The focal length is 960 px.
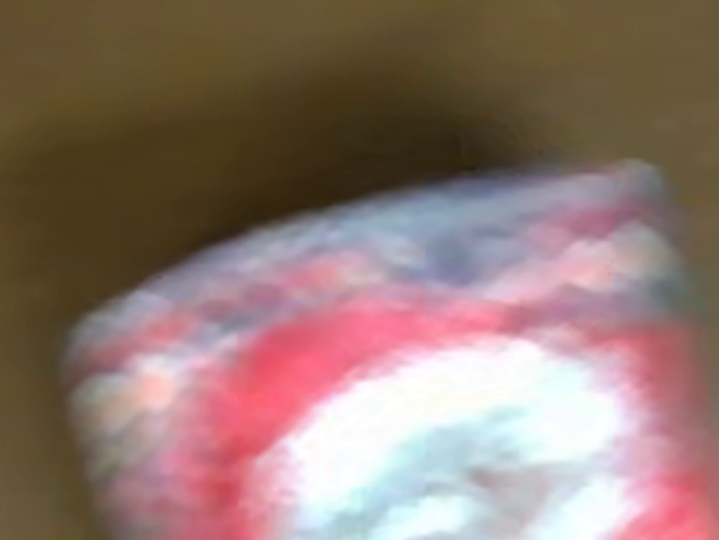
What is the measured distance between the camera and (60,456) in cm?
25.6

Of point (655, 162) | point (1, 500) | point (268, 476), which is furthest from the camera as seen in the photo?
point (655, 162)

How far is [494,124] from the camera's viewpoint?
0.896 feet

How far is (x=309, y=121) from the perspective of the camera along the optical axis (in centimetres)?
26.6

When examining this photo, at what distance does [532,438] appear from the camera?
0.207 metres

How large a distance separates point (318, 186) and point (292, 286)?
2.65 inches

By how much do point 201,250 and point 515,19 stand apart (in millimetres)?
112

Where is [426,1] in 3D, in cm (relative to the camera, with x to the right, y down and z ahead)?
(2.0, -7.7, 27.1)

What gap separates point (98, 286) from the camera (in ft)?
0.847

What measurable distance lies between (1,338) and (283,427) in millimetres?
95

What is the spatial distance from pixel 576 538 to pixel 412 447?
0.142 feet

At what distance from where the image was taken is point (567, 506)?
0.208 m

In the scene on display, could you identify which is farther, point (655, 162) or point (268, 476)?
point (655, 162)

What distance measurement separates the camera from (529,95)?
0.901 ft

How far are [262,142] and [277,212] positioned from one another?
2.0cm

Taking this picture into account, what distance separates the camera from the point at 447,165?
0.271 meters

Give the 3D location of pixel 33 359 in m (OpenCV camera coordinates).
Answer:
(-0.084, 0.023, 0.256)

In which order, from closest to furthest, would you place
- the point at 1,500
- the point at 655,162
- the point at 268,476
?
the point at 268,476 < the point at 1,500 < the point at 655,162

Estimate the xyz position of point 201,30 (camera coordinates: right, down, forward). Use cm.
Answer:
(-4.3, -6.5, 26.2)

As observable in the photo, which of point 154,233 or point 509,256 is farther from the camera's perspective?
point 154,233

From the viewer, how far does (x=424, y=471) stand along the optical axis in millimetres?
203

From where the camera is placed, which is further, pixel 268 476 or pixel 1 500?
pixel 1 500

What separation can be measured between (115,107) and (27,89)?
0.074 ft
